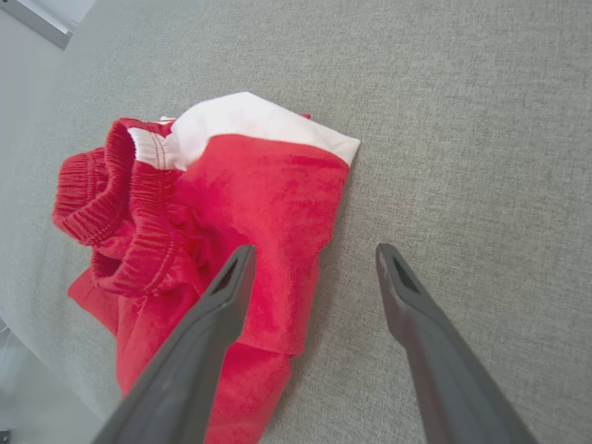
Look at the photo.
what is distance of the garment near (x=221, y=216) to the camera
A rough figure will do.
roughly 6 inches
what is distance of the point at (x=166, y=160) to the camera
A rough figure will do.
roughly 6 inches
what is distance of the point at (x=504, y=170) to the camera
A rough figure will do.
roughly 5 inches
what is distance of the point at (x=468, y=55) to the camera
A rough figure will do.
roughly 6 inches
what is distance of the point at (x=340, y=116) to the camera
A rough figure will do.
roughly 7 inches
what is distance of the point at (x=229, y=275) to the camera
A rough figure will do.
roughly 4 inches
